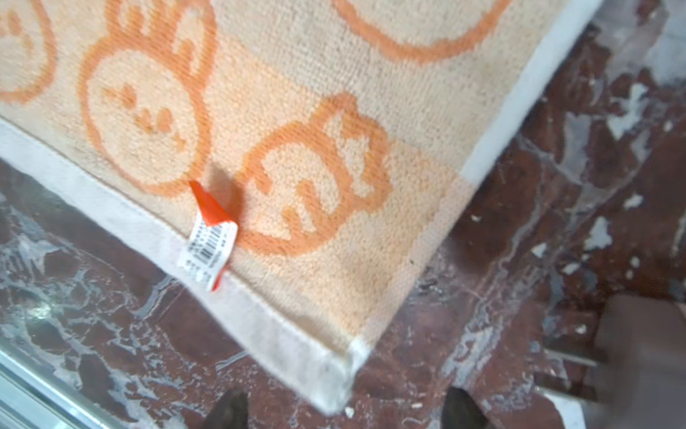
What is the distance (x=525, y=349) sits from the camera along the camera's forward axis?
13.0cm

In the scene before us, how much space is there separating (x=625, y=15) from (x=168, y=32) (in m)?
0.121

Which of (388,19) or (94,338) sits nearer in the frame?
(388,19)

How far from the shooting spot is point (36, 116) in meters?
0.135

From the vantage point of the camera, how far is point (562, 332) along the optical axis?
124mm

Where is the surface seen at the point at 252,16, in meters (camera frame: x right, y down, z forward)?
(-0.025, -0.052, 0.105)

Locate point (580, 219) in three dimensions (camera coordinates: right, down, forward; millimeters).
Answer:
(66, 1, 109)

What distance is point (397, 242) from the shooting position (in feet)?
0.396

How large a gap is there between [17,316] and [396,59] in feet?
0.706

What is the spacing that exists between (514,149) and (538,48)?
0.085ft

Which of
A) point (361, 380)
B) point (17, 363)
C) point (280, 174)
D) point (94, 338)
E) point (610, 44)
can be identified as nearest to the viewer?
point (610, 44)

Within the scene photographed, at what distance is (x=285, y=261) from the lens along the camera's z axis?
0.134 m

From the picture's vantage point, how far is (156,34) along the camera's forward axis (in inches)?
4.52

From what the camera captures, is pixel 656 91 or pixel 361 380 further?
pixel 361 380

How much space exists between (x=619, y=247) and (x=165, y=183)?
14.2 centimetres

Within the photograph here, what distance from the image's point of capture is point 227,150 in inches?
4.90

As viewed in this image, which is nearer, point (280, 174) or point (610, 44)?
point (610, 44)

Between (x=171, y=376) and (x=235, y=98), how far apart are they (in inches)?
5.00

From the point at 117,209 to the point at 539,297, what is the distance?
148mm

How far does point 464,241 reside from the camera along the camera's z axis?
0.122 metres

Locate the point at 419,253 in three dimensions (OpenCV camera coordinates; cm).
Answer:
(2.3, 1.1, 12.0)

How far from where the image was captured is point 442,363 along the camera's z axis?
0.461ft

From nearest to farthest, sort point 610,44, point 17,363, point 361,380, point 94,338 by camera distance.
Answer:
point 610,44, point 361,380, point 94,338, point 17,363
